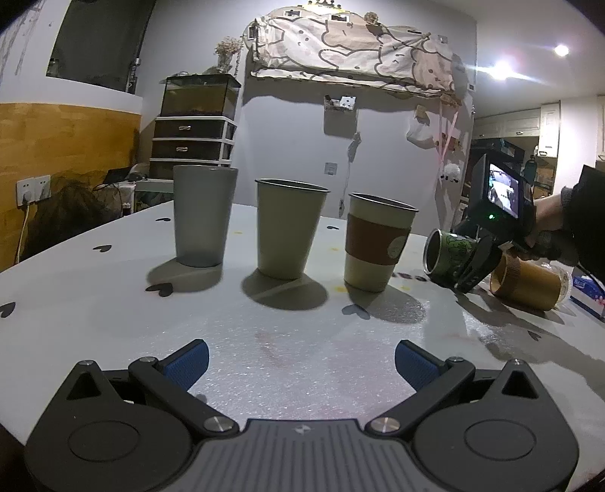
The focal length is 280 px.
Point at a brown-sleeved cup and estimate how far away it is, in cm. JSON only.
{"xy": [379, 224], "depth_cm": 28.1}
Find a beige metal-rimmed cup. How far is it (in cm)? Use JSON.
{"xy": [288, 205], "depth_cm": 27.5}
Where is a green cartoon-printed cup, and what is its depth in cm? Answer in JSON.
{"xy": [446, 250], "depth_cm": 37.1}
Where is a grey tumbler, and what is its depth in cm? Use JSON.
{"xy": [204, 190], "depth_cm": 27.7}
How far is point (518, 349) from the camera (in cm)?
23.3
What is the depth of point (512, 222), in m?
0.22
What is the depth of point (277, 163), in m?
1.22
